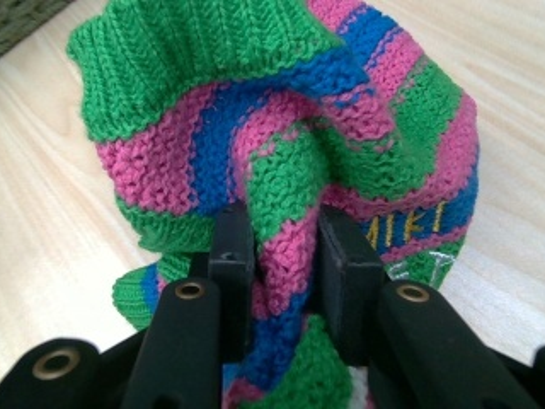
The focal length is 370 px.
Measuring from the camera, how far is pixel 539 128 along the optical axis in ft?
0.60

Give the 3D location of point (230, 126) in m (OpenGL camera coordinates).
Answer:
(-0.011, 0.019, -0.091)

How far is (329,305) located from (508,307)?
11.5 cm

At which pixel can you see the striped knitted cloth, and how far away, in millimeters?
(283,128), 89 millimeters

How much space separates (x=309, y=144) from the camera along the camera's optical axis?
0.295 ft

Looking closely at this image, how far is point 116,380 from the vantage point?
0.06 metres

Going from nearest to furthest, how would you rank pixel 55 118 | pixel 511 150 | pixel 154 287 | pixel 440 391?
1. pixel 440 391
2. pixel 154 287
3. pixel 511 150
4. pixel 55 118

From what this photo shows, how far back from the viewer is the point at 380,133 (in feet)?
0.28

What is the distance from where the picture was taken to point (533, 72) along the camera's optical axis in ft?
0.63

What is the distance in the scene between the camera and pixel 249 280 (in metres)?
0.07

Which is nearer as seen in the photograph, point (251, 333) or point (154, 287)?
point (251, 333)

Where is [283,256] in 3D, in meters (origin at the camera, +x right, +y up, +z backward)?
(0.002, -0.012, -0.083)

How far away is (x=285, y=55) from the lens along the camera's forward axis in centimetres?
7.9

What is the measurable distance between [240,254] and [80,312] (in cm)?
14.7

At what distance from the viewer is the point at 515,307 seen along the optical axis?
156 mm

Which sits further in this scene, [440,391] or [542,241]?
[542,241]

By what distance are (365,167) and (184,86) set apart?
4.7 centimetres
